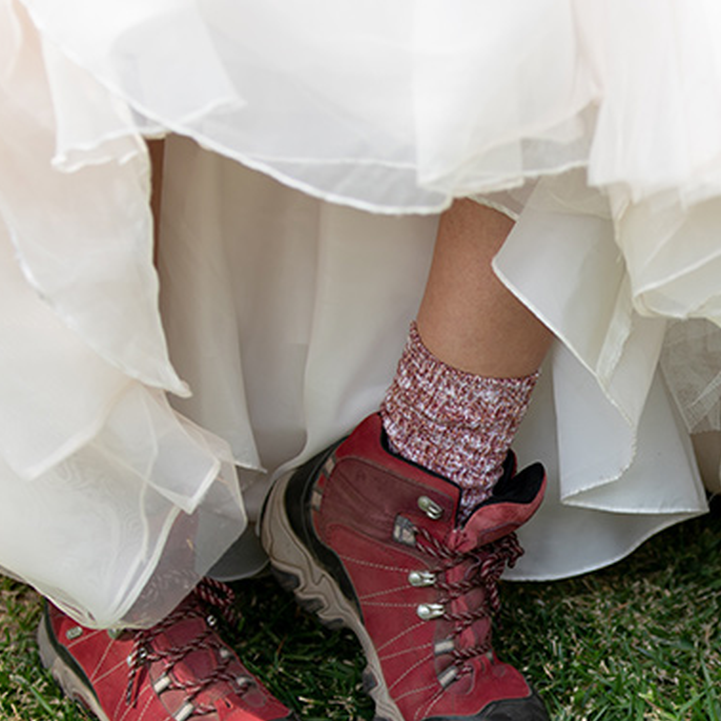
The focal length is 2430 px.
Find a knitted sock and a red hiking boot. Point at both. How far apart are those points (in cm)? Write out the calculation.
Knitted sock: at (453, 420), depth ~ 165.3 cm
Red hiking boot: at (409, 586), depth ~ 166.5 cm
Difference in the image plane ~ 11.8 cm
Depth difference = 166.5 - 165.3 = 1.2 cm
Total distance = sqrt(difference in the image plane**2 + depth difference**2) = sqrt(11.8**2 + 1.2**2) = 11.9 cm
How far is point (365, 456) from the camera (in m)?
1.675
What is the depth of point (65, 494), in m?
1.511
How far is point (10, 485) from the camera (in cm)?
150.2
